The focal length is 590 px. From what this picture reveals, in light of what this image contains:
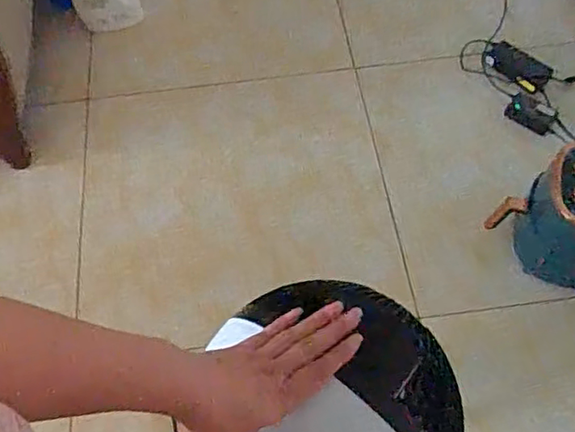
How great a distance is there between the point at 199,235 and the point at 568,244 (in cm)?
83.8

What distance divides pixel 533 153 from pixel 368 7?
63.1cm

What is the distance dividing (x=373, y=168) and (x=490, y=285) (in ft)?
1.252

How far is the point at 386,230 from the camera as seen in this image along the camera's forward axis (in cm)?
138.7

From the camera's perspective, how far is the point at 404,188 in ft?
4.615

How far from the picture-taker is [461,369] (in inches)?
48.64

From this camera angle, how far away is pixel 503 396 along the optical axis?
1184 millimetres

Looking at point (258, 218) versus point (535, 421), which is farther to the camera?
point (258, 218)

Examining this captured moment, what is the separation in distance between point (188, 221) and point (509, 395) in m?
0.825

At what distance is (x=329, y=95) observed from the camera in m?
1.554

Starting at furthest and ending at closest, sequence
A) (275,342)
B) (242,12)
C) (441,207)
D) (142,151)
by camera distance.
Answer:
(242,12)
(142,151)
(441,207)
(275,342)

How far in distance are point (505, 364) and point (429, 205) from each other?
389 millimetres

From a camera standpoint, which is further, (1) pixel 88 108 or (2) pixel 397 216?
(1) pixel 88 108

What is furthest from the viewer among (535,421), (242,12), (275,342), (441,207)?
(242,12)

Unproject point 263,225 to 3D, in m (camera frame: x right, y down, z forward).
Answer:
(-0.059, 0.023, 1.457)

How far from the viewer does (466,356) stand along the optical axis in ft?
4.088

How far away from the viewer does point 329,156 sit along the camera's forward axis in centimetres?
147.3

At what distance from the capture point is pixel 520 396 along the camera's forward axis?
1.177m

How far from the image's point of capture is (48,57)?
5.460 ft

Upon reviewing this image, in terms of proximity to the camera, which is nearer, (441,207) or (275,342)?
(275,342)

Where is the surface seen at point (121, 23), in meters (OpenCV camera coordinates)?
(-0.486, -0.564, 1.733)

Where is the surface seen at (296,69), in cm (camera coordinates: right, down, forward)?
(2.5, -39.9, 162.2)

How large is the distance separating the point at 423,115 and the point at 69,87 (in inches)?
37.60
